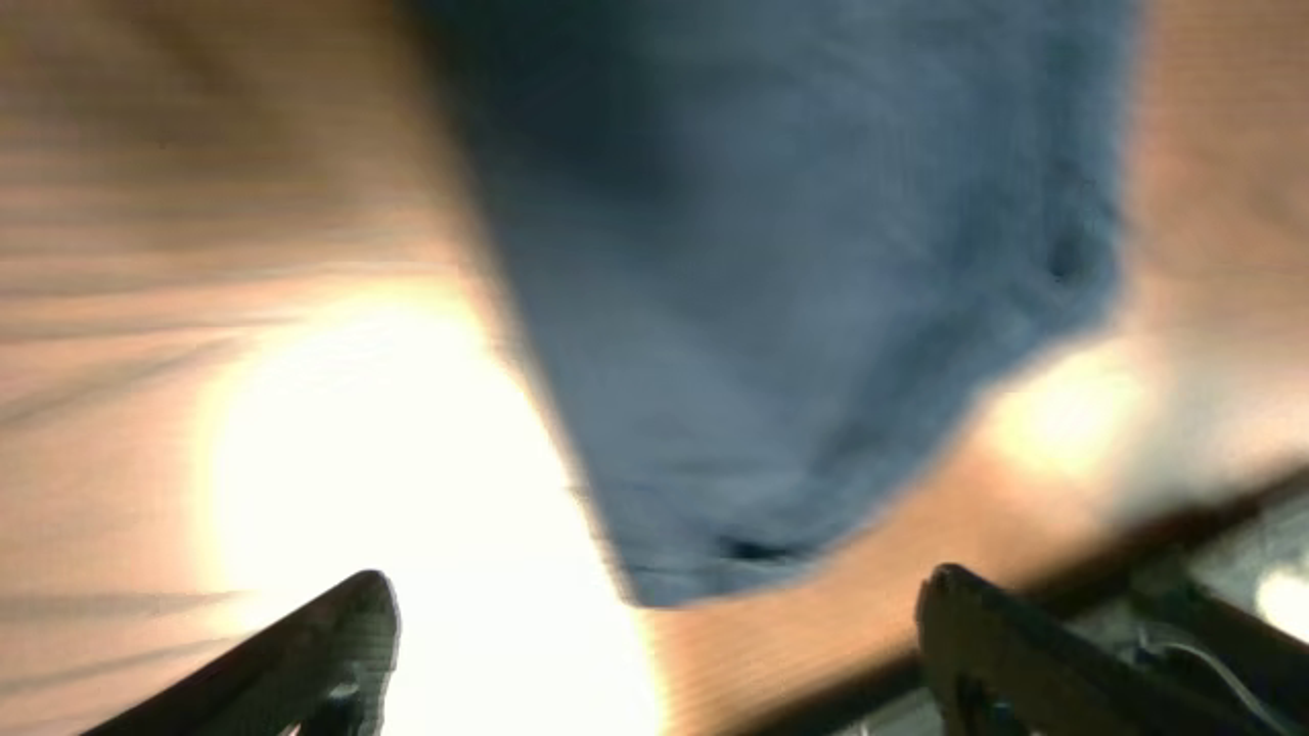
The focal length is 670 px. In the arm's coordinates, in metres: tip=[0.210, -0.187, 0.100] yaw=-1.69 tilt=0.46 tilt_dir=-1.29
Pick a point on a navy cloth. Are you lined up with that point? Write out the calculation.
Navy cloth: pixel (798, 180)
Going straight down, the gripper lands at: (494, 386)
Gap right in the image ~ 0.101 m
Gap up in the image ~ 0.059 m
Image right, in the arm's axes = (cos(yaw), sin(yaw)) = (cos(-1.69), sin(-1.69)) = (-0.119, -0.993)
Image up, in the arm's axes = (-sin(yaw), cos(yaw)) = (0.993, -0.119)
Move = gap right * image right + gap up * image up = 0.101 * (-0.119, -0.993) + 0.059 * (0.993, -0.119) = (0.047, -0.107) m
Goal = tip + move = (0.210, -0.187) + (0.047, -0.107) = (0.257, -0.294) m
Length of the move = sqrt(0.047**2 + (-0.107)**2) = 0.117 m
Lined up (within 0.02 m)? 0.117 >= 0.02, so no
